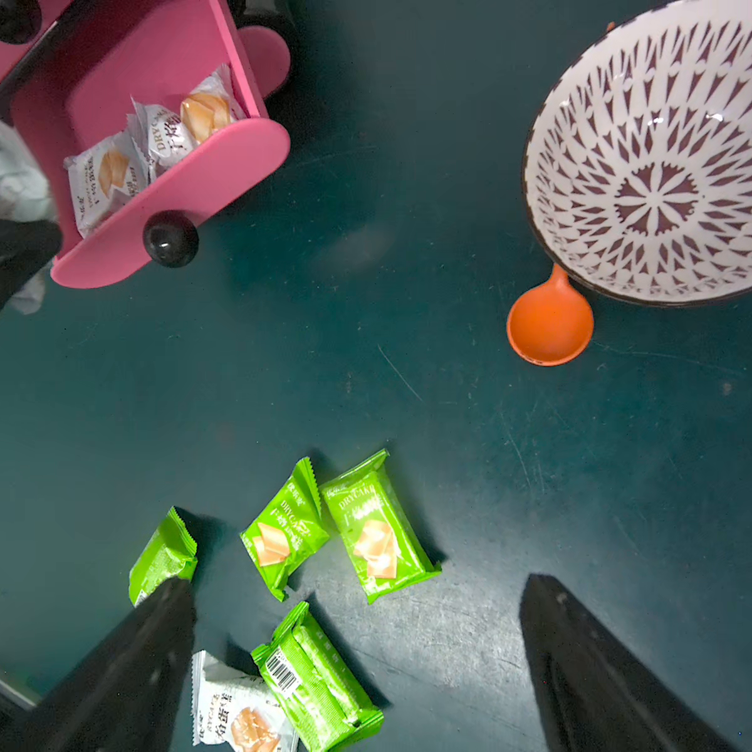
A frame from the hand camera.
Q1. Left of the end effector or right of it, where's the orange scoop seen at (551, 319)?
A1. right

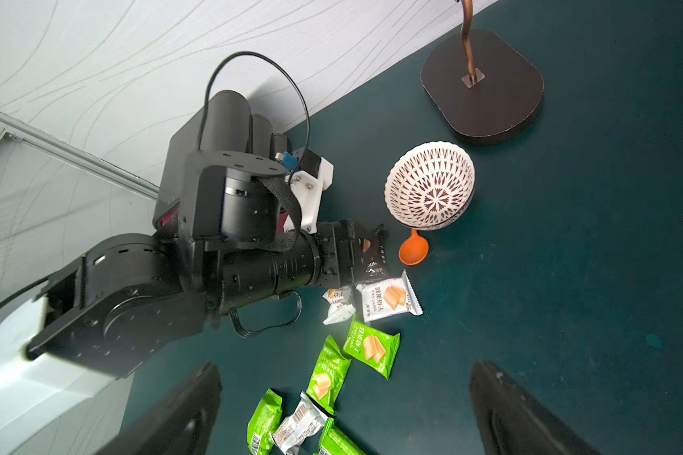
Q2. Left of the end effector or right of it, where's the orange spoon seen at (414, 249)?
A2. right

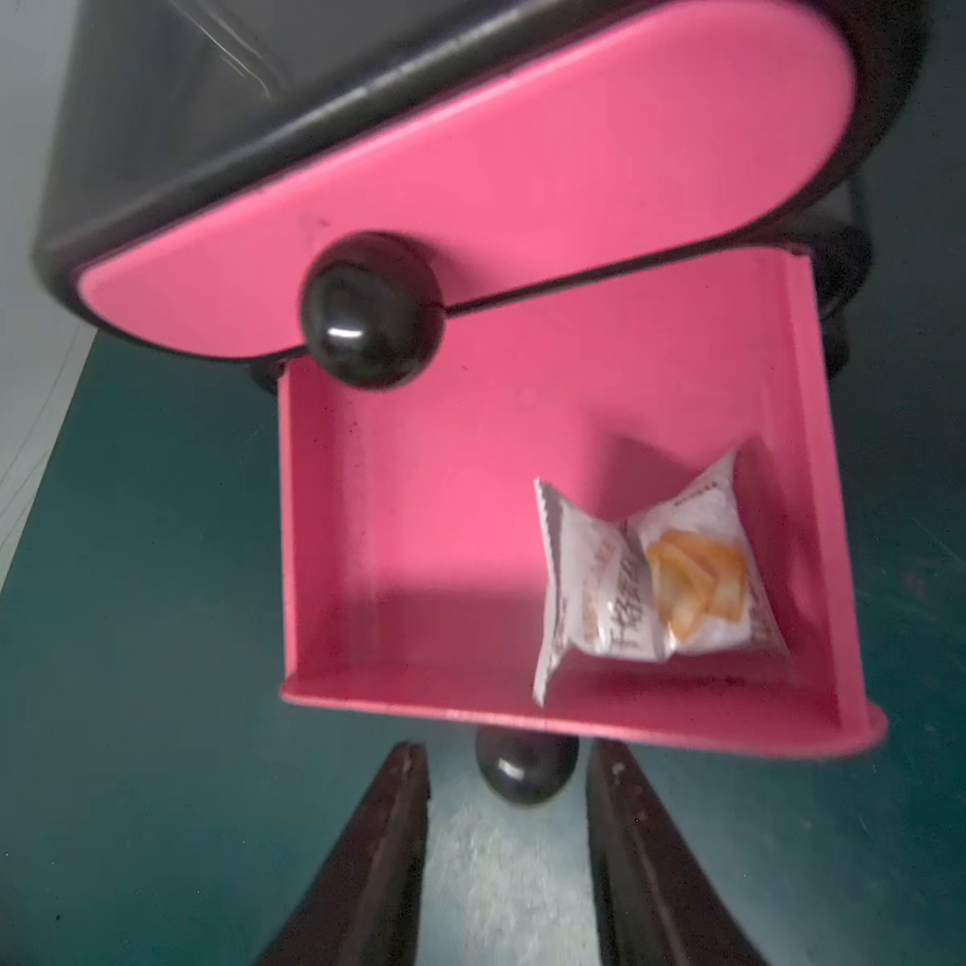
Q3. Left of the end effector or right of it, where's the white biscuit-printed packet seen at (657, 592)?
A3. right

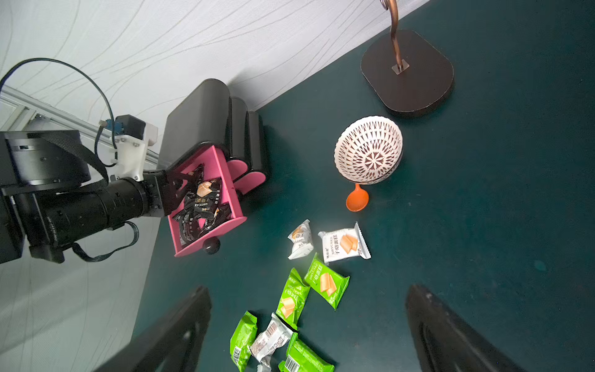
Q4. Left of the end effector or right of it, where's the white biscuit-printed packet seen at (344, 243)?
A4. right

